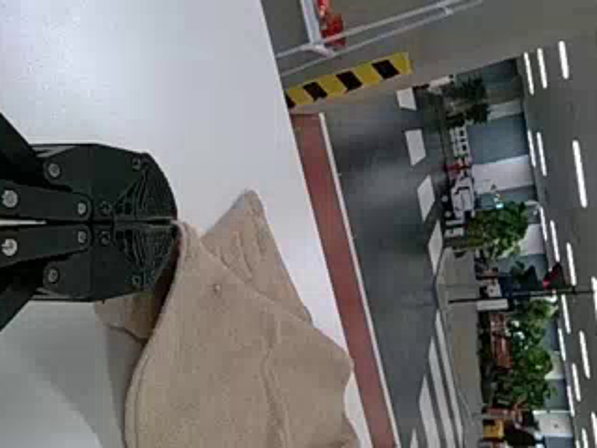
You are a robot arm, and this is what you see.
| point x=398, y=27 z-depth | 1.9 m. |
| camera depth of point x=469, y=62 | 2.1 m. |
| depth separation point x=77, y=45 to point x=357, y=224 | 3.2 m. |
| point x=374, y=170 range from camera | 4.2 m. |
